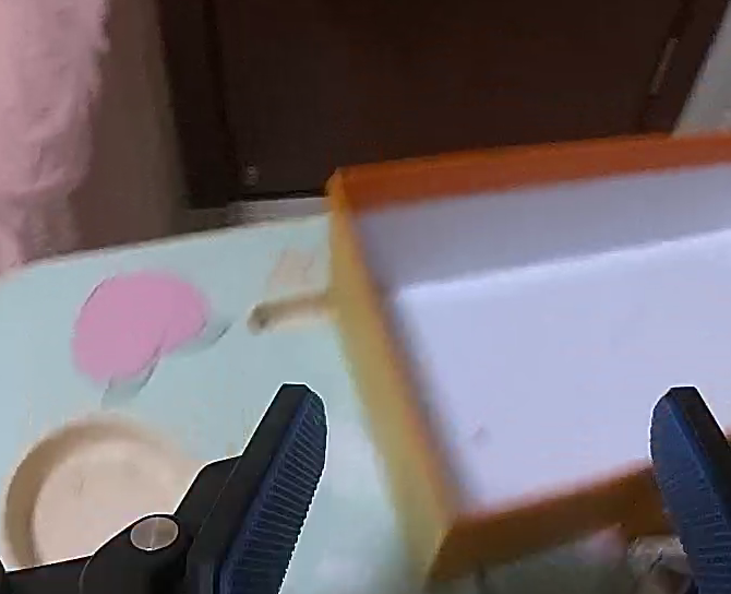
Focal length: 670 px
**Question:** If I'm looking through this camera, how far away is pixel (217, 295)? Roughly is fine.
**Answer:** 28cm

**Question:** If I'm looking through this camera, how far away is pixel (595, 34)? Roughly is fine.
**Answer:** 88cm

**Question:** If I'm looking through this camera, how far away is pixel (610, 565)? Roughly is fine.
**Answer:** 21cm

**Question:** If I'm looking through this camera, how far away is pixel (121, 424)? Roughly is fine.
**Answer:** 24cm

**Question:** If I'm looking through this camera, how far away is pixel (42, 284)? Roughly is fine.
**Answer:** 27cm

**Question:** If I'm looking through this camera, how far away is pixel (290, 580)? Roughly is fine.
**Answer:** 20cm

